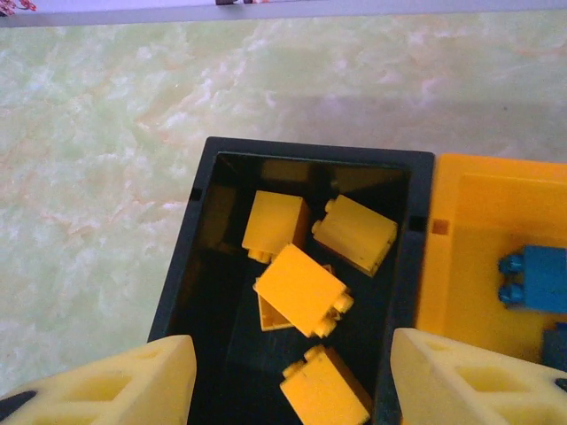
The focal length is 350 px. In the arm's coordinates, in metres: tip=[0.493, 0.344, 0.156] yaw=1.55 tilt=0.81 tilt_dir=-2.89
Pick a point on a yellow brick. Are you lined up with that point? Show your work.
Yellow brick: pixel (361, 235)
Going straight down, the gripper lands at: (352, 339)
Offset right in the picture ≈ 0.014 m
Offset up in the picture ≈ 0.057 m
Picture right, in the arm's axes = (cos(yaw), sin(yaw)) = (cos(1.55), sin(1.55)) = (0.021, 1.000)
Picture up, in the arm's axes = (-sin(yaw), cos(yaw)) = (-1.000, 0.021)
Move = offset right * picture right + offset up * picture up = 0.014 * (0.021, 1.000) + 0.057 * (-1.000, 0.021) = (-0.057, 0.015) m
Target = tip + move = (0.493, 0.344) + (-0.057, 0.015) = (0.436, 0.359) m
Length of the move = sqrt((-0.057)^2 + 0.015^2) = 0.059 m
Lined up (within 0.02 m)? 0.059 >= 0.02, so no
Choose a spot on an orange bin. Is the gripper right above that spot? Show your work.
Orange bin: pixel (494, 205)
Going straight down, the gripper lands at: (352, 339)
Offset right in the picture ≈ 0.082 m
Offset up in the picture ≈ 0.062 m
Picture right, in the arm's axes = (cos(yaw), sin(yaw)) = (cos(1.55), sin(1.55)) = (0.021, 1.000)
Picture up, in the arm's axes = (-sin(yaw), cos(yaw)) = (-1.000, 0.021)
Move = offset right * picture right + offset up * picture up = 0.082 * (0.021, 1.000) + 0.062 * (-1.000, 0.021) = (-0.060, 0.083) m
Target = tip + move = (0.493, 0.344) + (-0.060, 0.083) = (0.433, 0.427) m
Length of the move = sqrt((-0.060)^2 + 0.083^2) = 0.102 m
Lined up (within 0.02 m)? 0.102 >= 0.02, so no
